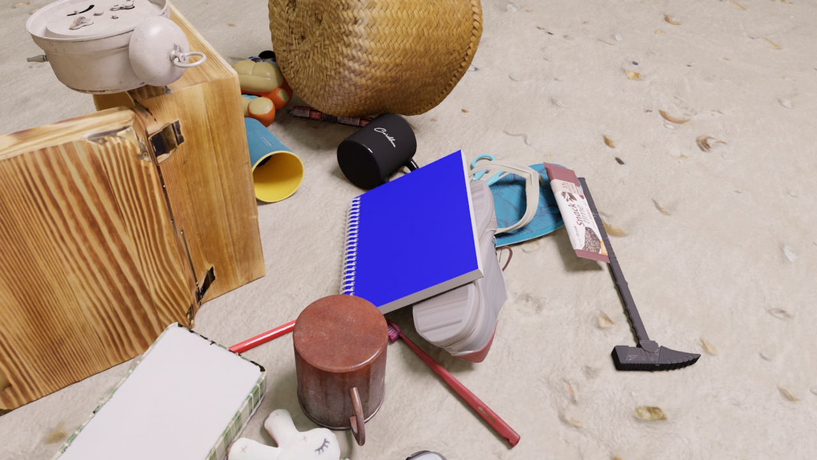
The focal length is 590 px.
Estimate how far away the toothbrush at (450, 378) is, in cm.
61.0
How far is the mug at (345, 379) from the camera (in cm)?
55.5
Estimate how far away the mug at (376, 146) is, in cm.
82.6
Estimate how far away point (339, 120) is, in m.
0.921
